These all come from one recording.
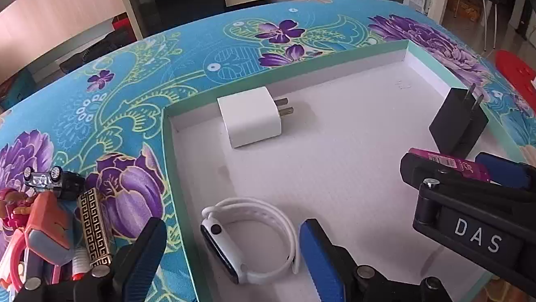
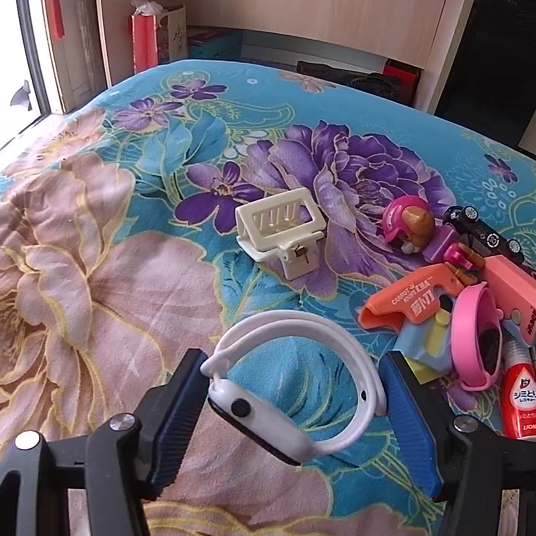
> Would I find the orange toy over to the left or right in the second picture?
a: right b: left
a
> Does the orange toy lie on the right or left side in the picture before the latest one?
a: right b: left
b
